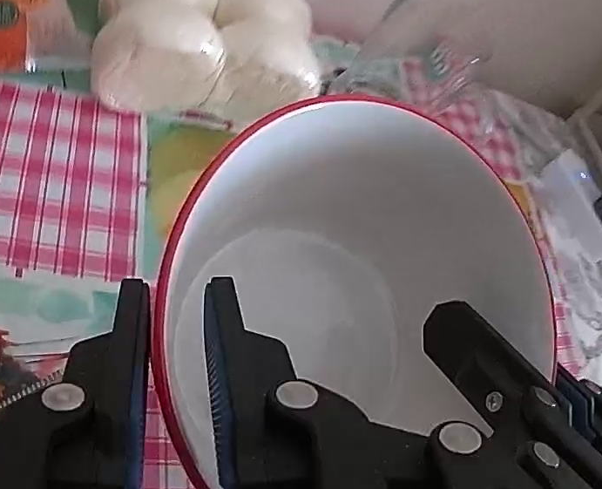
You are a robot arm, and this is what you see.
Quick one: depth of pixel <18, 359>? Around 22.6 centimeters.
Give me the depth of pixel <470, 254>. Around 16.1 centimeters.
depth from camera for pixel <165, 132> Around 32.5 centimeters.
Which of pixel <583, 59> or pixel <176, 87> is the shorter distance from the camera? Pixel <176, 87>.
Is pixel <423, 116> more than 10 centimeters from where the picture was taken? Yes.
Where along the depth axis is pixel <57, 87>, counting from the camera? Around 30.3 centimeters.
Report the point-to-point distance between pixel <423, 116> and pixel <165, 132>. Around 22.1 centimeters.
